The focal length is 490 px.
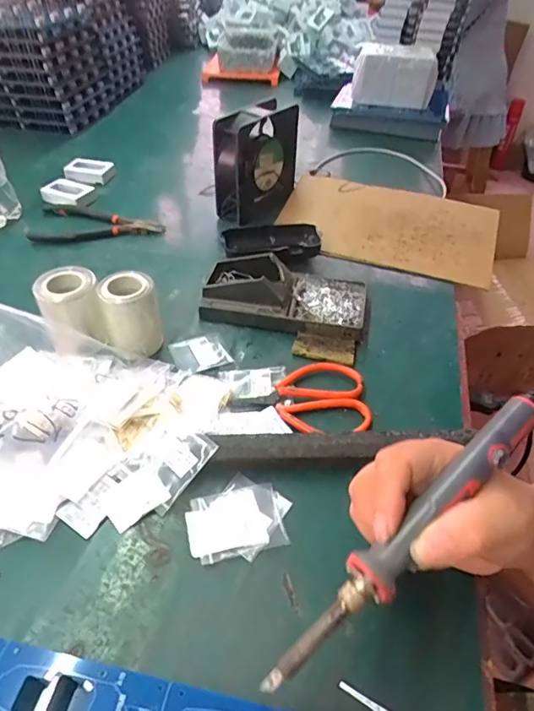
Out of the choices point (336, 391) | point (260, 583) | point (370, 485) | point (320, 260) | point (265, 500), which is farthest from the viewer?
point (320, 260)

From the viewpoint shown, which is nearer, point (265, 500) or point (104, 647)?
point (104, 647)

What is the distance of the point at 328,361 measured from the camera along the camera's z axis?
0.44 meters

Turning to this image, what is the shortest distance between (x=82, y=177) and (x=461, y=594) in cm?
66.7

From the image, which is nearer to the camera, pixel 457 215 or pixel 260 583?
pixel 260 583

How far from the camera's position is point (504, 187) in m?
2.35

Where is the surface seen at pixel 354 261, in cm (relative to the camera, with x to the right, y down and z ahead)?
(10.1, -10.9, 56.7)

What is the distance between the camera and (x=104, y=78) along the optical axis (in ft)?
2.93

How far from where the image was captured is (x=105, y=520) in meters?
0.33

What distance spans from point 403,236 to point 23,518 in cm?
48.6

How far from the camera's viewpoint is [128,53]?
0.98m

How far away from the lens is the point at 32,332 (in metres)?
0.43

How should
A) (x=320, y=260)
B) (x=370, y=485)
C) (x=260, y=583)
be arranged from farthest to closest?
(x=320, y=260)
(x=260, y=583)
(x=370, y=485)

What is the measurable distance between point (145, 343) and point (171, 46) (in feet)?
3.67

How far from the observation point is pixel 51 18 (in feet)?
2.48

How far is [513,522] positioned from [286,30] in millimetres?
1244

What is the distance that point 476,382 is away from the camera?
4.700ft

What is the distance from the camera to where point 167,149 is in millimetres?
805

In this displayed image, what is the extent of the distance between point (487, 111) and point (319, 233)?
4.923 feet

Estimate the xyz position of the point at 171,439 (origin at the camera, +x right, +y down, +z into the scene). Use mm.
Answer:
(-69, 61, 354)

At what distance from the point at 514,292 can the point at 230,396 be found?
1.31m

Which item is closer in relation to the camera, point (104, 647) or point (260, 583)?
point (104, 647)

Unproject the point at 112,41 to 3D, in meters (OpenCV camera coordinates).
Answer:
(-0.292, -0.594, 0.926)
